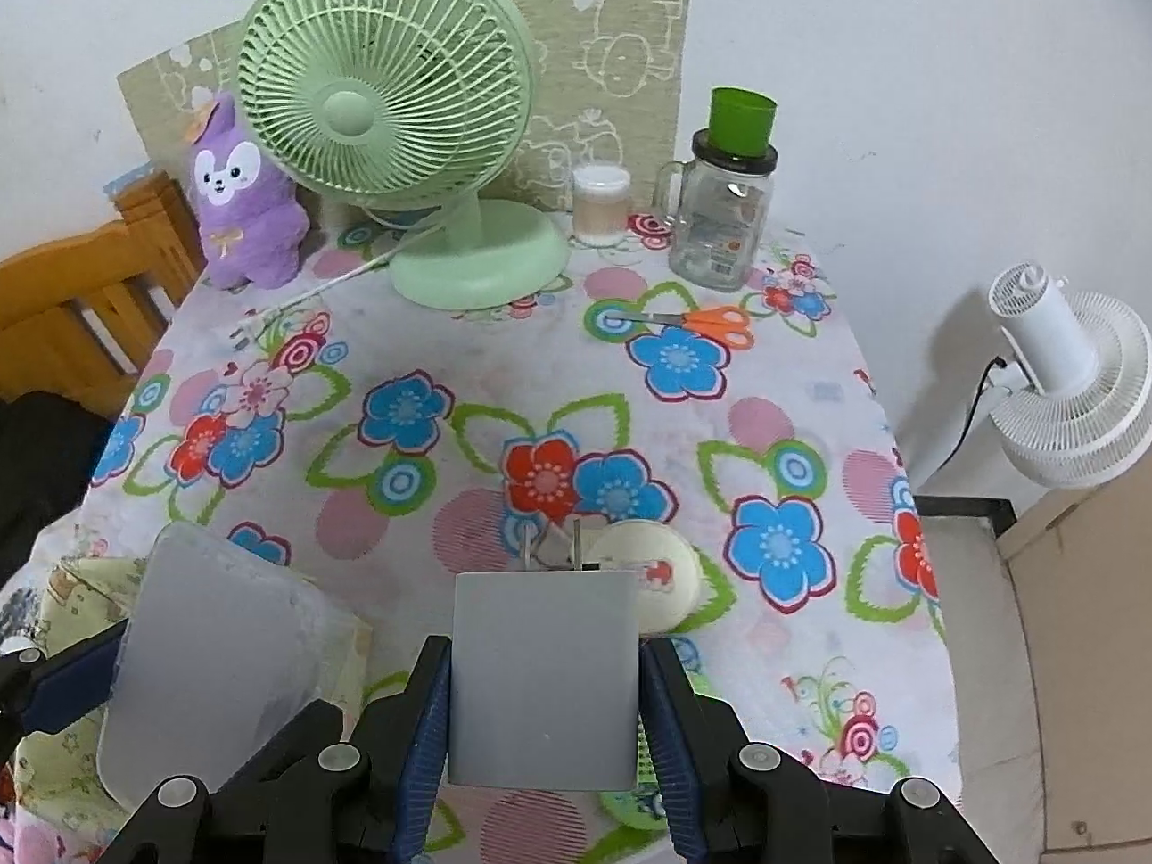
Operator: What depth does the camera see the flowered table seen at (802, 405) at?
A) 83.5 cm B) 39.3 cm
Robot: B
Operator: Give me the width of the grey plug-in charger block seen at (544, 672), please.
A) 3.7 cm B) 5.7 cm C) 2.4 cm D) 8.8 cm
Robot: A
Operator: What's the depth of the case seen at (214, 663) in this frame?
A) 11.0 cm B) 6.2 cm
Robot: A
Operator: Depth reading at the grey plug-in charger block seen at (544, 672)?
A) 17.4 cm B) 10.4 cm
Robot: B
